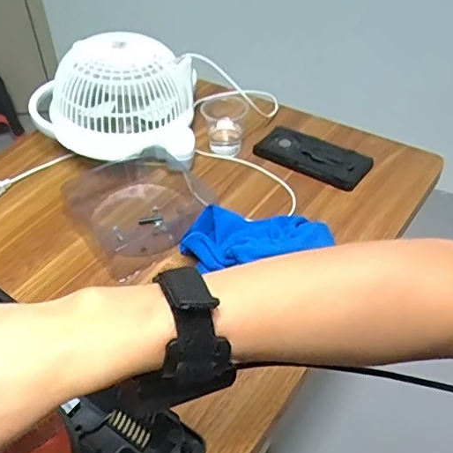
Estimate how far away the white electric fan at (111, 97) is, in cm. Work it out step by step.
Edge pixels: (28, 101), (193, 101)
Physical size ≈ 25.5 cm
Size in pixels = 193 - 28 = 165 px
Focal length ≈ 530 px
Depth = focal length · physical size / size in pixels = 530 · 25.5 / 165 = 81.9 cm
